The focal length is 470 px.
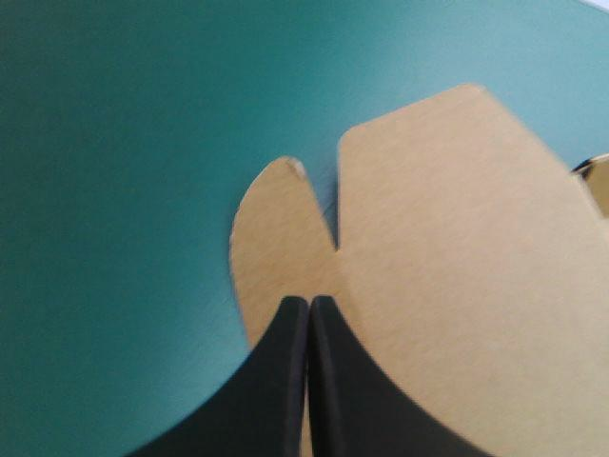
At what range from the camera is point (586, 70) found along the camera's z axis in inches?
18.45

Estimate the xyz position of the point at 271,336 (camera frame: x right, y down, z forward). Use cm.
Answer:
(-0.6, 2.6, 9.6)

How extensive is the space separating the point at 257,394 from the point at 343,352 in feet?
0.069

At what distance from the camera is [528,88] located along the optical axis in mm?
462

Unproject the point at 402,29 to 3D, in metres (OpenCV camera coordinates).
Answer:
(0.099, -0.178, 0.475)

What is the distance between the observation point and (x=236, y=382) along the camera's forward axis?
8.0 cm

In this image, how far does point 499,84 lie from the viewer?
17.95 inches

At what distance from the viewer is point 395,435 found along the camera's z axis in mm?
64

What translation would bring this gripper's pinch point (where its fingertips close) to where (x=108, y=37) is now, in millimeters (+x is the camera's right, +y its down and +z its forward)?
(-195, -199, 347)

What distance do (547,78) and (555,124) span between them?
0.154 ft

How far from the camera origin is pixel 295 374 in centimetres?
8.4

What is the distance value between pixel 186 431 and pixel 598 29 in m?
0.566

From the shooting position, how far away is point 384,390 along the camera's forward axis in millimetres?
78

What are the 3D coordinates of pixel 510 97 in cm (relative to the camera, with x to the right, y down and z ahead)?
(19.7, -10.4, 45.2)

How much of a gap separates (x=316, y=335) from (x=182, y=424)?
1.51 inches

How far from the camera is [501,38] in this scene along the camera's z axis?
480 millimetres

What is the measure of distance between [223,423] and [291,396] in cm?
1.3

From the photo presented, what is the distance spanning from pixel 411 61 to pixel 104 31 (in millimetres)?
306

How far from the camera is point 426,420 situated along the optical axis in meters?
0.069
